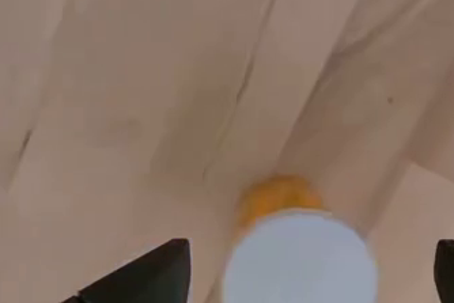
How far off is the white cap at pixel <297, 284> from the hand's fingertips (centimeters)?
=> 1.5
